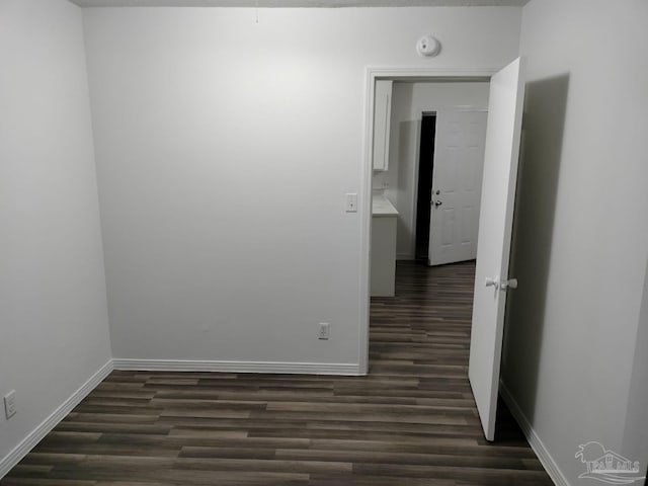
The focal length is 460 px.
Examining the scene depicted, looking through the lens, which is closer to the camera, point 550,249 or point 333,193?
point 550,249

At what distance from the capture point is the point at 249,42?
2861mm

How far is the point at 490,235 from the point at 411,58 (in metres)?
1.19

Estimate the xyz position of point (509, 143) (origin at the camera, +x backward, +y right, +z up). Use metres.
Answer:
(-2.25, 0.91, 0.49)

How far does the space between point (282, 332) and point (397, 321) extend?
1.39 metres

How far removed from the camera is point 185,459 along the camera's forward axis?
239 cm

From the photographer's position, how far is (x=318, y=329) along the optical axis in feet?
10.6

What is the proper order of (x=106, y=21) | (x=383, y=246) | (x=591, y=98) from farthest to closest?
(x=383, y=246)
(x=106, y=21)
(x=591, y=98)

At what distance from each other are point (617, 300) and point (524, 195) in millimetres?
1066

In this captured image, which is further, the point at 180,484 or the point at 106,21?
the point at 106,21

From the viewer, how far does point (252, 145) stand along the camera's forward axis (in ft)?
9.82

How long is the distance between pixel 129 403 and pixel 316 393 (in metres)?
1.18

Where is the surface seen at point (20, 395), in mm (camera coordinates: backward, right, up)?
(-2393, -1572, -790)

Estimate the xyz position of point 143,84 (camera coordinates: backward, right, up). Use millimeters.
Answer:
(-2926, -1145, 1004)

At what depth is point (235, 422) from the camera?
2.70 m

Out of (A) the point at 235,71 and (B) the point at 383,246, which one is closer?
(A) the point at 235,71

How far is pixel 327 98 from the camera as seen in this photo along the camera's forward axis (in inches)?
115

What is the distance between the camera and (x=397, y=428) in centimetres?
264

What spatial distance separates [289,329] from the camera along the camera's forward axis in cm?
325

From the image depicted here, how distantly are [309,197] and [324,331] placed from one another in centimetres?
94

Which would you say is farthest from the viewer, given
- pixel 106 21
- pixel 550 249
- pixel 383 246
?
pixel 383 246

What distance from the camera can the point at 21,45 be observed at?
7.67 ft

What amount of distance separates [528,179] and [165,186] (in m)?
2.25
